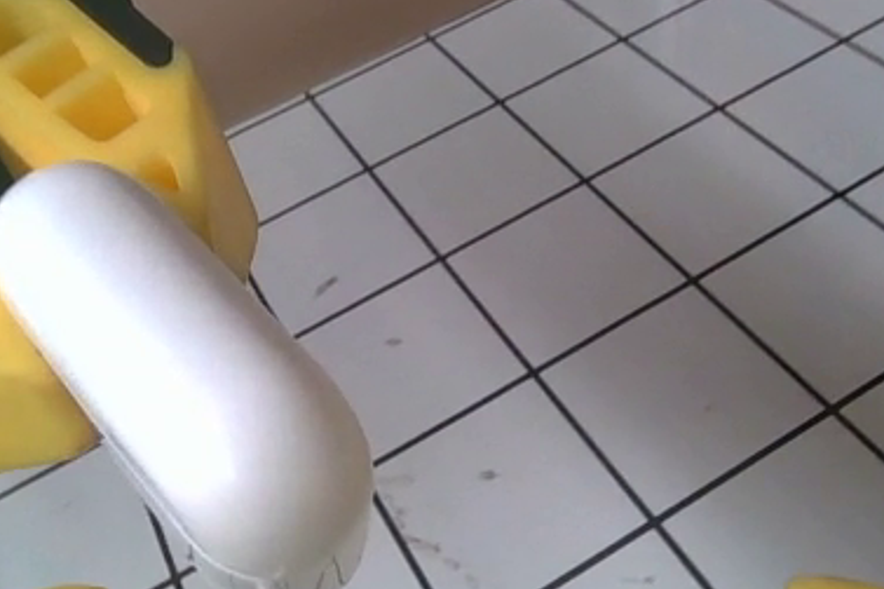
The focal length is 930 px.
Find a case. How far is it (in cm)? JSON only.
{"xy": [181, 388], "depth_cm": 9.2}
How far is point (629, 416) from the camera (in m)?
0.445
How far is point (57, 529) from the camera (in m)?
0.468
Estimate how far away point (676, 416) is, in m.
0.440
